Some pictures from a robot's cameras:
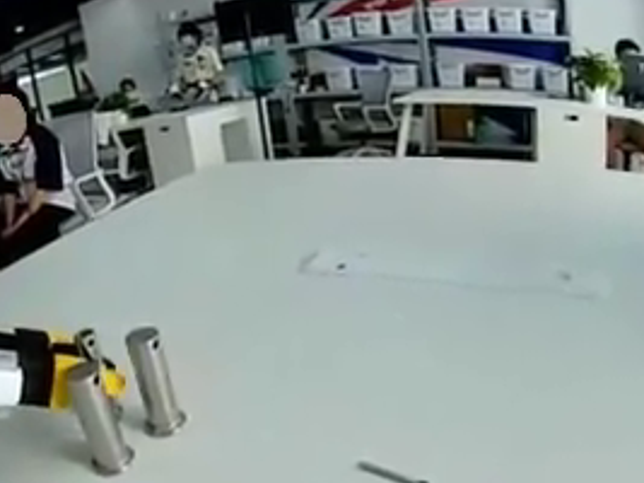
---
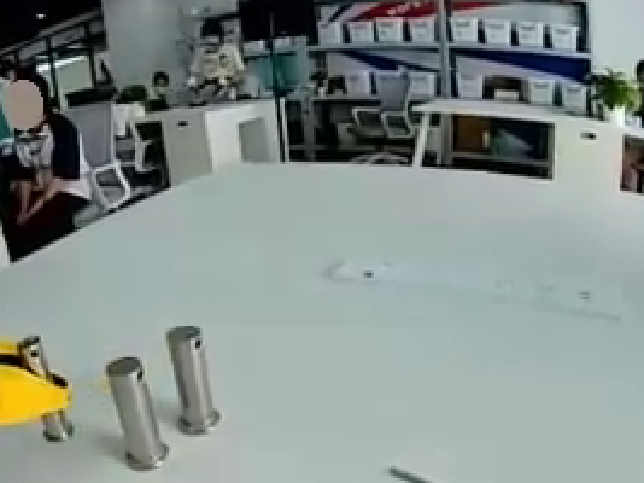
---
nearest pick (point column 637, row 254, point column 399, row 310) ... point column 399, row 310
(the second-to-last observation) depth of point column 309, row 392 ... 0.32 meters
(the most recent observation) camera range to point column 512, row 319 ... 0.42 meters
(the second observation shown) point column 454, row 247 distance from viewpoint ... 0.59 meters
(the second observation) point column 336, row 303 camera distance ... 0.46 meters
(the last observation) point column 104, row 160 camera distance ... 2.60 meters
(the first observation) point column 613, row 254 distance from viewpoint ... 0.51 meters
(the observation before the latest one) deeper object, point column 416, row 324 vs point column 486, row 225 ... point column 486, row 225
